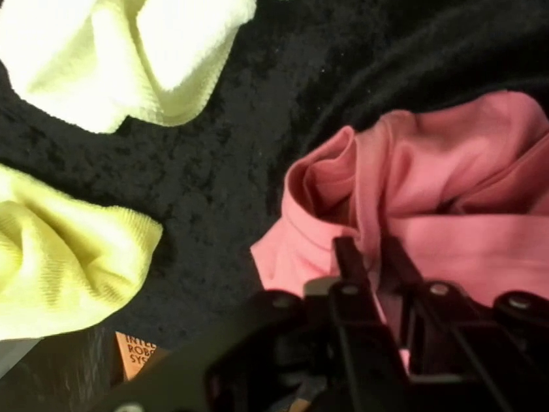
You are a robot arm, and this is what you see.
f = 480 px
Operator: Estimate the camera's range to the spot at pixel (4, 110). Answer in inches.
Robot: Depth: 11.0 inches.
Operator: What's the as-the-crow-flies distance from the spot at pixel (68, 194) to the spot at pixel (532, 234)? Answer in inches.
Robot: Best guess: 9.9 inches.
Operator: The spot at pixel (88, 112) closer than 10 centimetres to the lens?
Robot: no
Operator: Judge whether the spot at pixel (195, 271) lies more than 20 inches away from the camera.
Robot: no
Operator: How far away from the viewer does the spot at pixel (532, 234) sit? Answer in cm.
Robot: I'd estimate 16.2 centimetres.
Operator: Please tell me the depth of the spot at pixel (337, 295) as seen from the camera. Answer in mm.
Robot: I'd say 124 millimetres.
